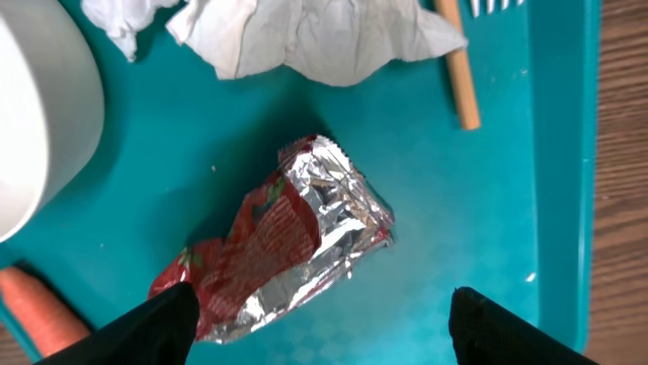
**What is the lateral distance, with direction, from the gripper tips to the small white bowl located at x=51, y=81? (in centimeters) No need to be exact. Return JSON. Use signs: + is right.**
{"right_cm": -9}

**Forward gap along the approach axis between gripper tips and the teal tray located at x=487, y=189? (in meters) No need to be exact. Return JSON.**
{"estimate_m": 0.06}

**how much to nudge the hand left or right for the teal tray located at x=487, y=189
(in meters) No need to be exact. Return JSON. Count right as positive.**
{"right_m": 0.07}

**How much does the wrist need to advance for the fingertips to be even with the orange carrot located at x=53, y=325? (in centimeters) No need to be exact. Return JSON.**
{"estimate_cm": 5}

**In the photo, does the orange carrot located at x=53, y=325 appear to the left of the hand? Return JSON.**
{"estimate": true}

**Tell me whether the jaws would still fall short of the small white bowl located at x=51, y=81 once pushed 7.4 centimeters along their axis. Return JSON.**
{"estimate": false}

